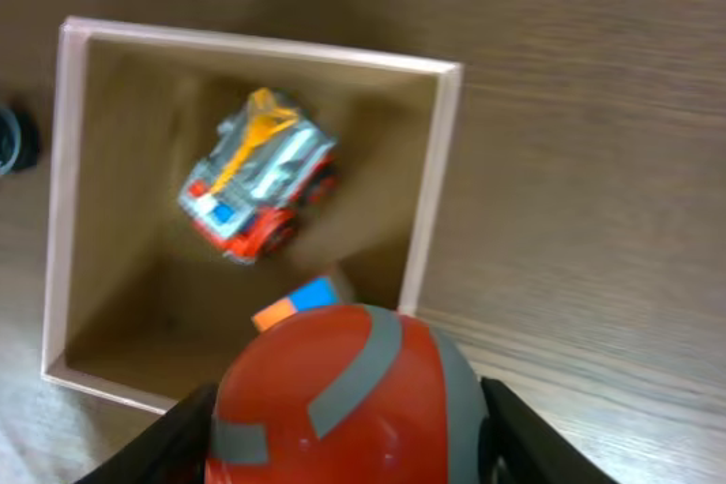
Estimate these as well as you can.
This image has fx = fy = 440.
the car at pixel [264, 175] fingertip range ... 16 centimeters
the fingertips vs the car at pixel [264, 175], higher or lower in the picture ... lower
